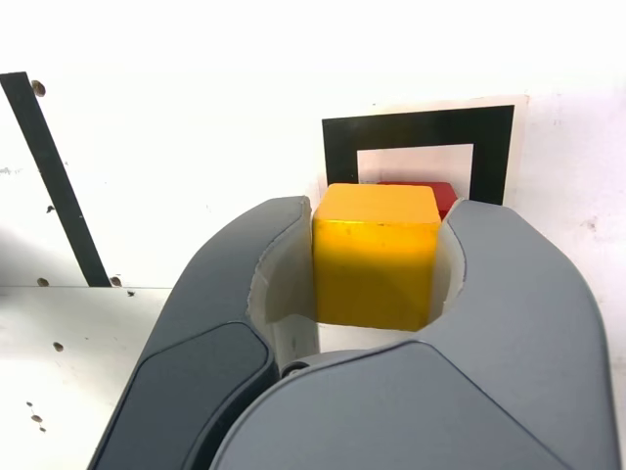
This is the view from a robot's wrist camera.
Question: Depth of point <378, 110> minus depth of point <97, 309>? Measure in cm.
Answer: -10

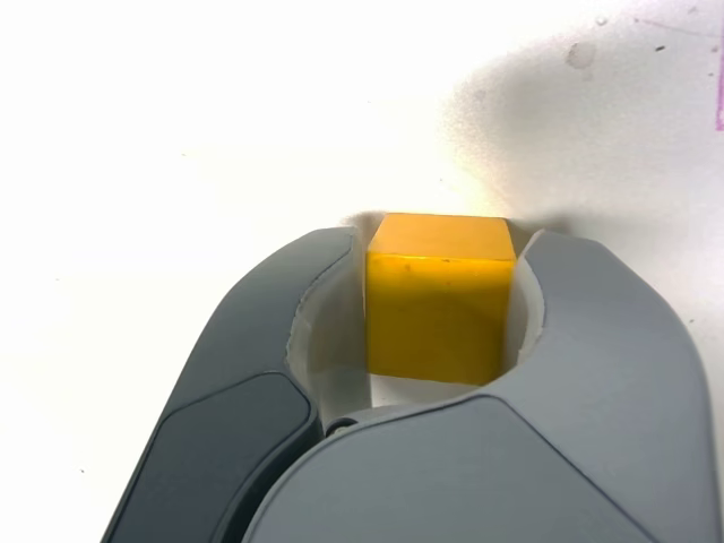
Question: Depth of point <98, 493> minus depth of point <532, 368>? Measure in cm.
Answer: 19

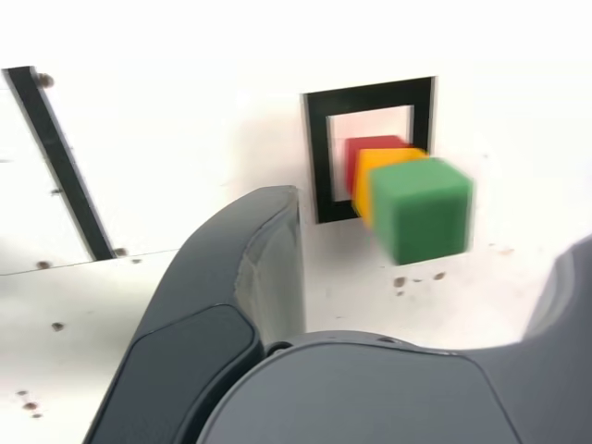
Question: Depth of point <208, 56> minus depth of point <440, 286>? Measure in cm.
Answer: -12

